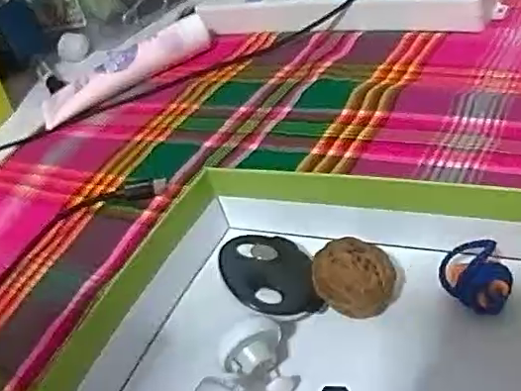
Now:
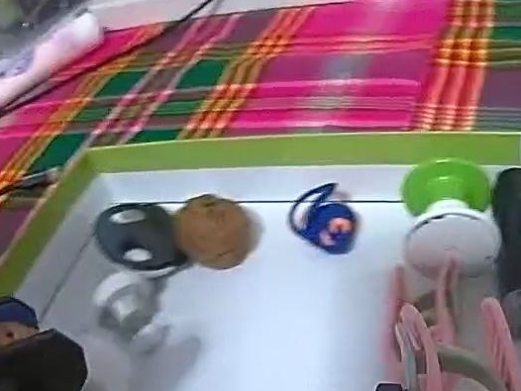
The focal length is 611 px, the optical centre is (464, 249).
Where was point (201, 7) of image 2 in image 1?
[320, 21]
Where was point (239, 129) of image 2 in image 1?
[371, 161]
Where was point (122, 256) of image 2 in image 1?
[249, 296]
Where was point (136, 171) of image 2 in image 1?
[261, 199]
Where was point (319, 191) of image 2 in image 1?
[474, 247]
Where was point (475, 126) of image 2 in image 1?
out of view
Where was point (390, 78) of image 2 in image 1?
out of view
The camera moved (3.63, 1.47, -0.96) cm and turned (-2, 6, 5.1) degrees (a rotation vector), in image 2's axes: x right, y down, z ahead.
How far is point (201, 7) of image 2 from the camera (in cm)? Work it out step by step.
Same point in image 1: (320, 21)
Lens distortion: too large to triangulate
Estimated depth ~ 40.7 cm
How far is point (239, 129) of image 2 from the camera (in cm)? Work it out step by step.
Same point in image 1: (371, 161)
Lens distortion: too large to triangulate
Estimated depth ~ 30.2 cm
